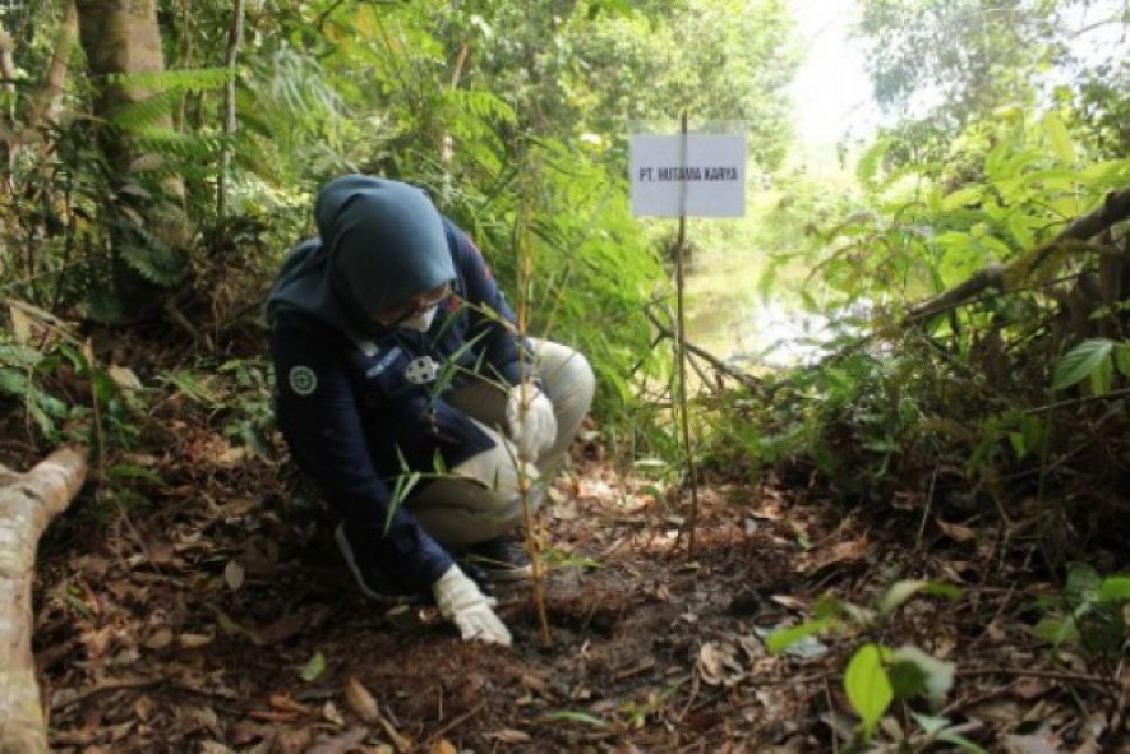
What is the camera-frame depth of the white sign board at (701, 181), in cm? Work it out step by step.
Edges: (629, 174), (745, 174)
Physical size across the view ~ 29.8 cm
Size in the image = 745 - 629 = 116 px
Focal length ~ 820 px
Distance from the camera = focal length * physical size / size in the image = 820 * 29.8 / 116 = 210.7 cm
